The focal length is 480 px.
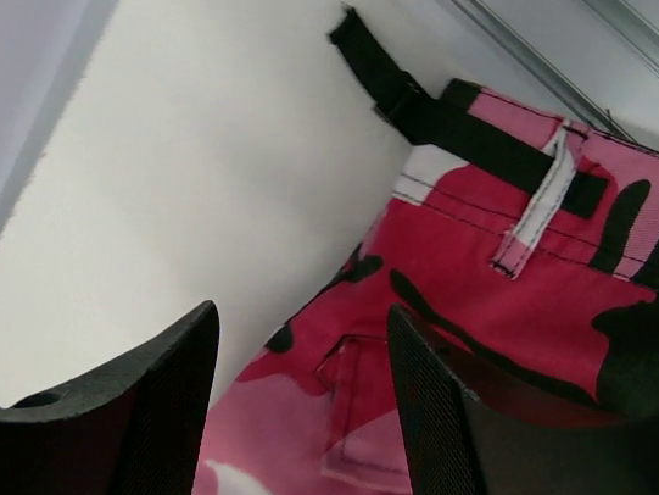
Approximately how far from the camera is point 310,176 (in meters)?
0.224

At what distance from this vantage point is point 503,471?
2.43 inches

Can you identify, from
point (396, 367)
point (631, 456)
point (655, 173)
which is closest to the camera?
point (631, 456)

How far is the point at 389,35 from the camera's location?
0.200 m

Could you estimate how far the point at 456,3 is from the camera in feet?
0.638

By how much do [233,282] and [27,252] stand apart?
0.149 metres

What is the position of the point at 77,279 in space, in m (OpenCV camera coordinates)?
(-0.156, 0.020, 0.286)

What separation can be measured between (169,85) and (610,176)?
0.660 ft

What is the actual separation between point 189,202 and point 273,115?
6.6cm

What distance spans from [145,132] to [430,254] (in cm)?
16.0

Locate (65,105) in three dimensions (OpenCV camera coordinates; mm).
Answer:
(-149, -80, 262)

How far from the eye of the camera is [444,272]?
0.198m

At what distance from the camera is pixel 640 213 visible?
0.179m

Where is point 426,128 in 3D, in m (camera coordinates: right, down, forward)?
(0.040, -0.049, 0.200)

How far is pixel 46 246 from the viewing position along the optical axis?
0.944 feet

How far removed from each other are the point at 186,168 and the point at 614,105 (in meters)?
0.192

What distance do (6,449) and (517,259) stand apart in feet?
0.585

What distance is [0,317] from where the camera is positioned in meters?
0.317

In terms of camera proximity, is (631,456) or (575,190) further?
(575,190)

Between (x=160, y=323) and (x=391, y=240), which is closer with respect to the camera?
(x=391, y=240)

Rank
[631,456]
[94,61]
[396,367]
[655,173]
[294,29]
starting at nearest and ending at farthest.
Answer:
[631,456] < [396,367] < [655,173] < [294,29] < [94,61]

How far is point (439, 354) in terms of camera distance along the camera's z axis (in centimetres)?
10.2

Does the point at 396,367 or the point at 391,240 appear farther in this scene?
the point at 391,240
